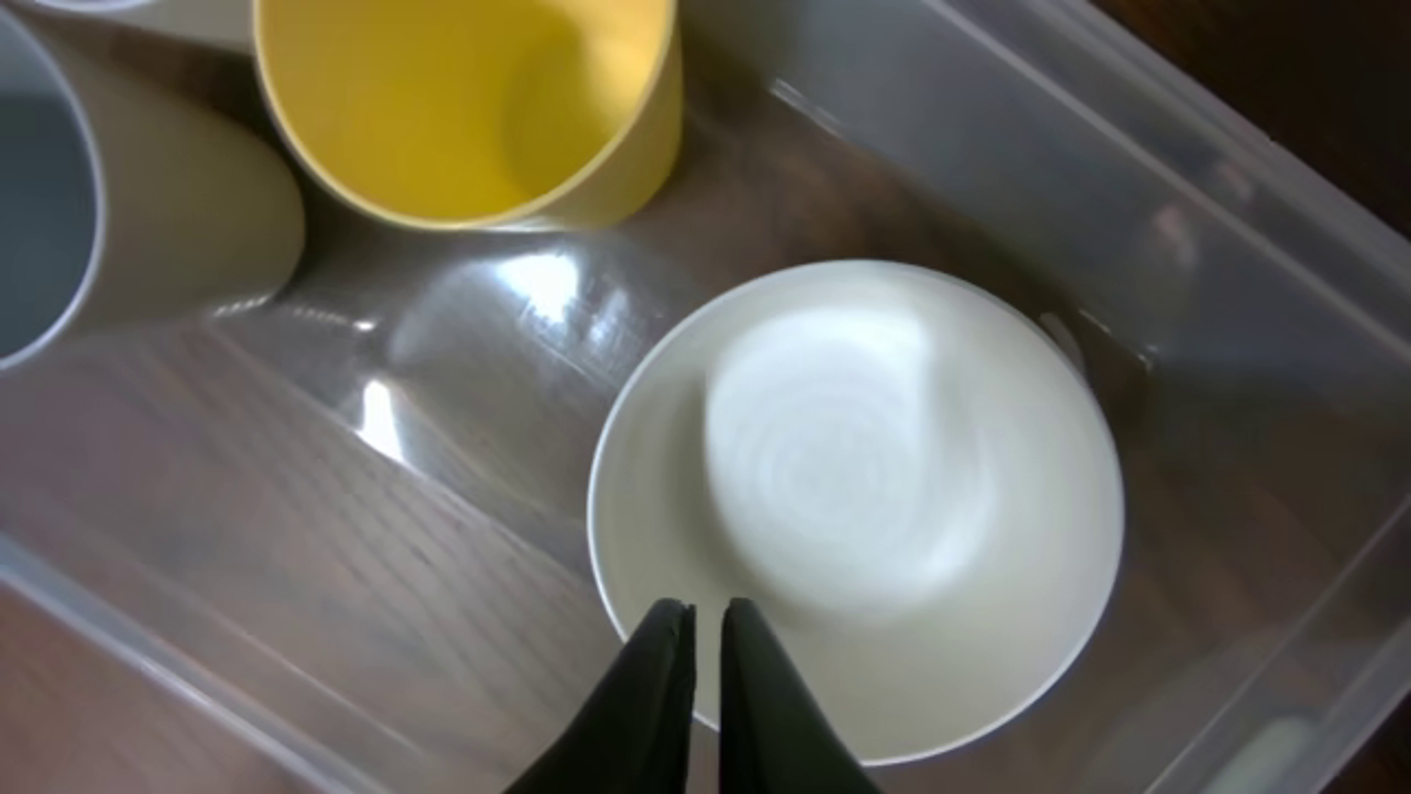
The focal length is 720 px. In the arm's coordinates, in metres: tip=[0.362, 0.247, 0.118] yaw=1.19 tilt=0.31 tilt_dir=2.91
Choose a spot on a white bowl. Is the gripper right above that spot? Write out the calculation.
White bowl: at (854, 464)
Spot straight below the gripper: (720, 459)
Error right in the picture ≈ 0.041 m
Error up in the picture ≈ -0.001 m
Picture right, in the arm's axes = (cos(yaw), sin(yaw)) = (cos(1.19), sin(1.19)) = (0.372, 0.928)
Picture up, in the arm's axes = (-sin(yaw), cos(yaw)) = (-0.928, 0.372)
Move = error right * picture right + error up * picture up = 0.041 * (0.372, 0.928) + (-0.001) * (-0.928, 0.372) = (0.016, 0.038) m
Target = tip + move = (0.362, 0.247) + (0.016, 0.038) = (0.378, 0.285) m
Length of the move = sqrt(0.016^2 + 0.038^2) = 0.041 m
Lined up (within 0.02 m)? 0.041 >= 0.02, so no
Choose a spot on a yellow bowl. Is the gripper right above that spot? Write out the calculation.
Yellow bowl: at (477, 113)
Spot straight below the gripper: (720, 459)
Error right in the picture ≈ -0.067 m
Error up in the picture ≈ 0.098 m
Picture right, in the arm's axes = (cos(yaw), sin(yaw)) = (cos(1.19), sin(1.19)) = (0.372, 0.928)
Picture up, in the arm's axes = (-sin(yaw), cos(yaw)) = (-0.928, 0.372)
Move = error right * picture right + error up * picture up = -0.067 * (0.372, 0.928) + 0.098 * (-0.928, 0.372) = (-0.116, -0.026) m
Target = tip + move = (0.362, 0.247) + (-0.116, -0.026) = (0.246, 0.221) m
Length of the move = sqrt((-0.116)^2 + (-0.026)^2) = 0.119 m
Lined up (within 0.02 m)? 0.119 >= 0.02, so no
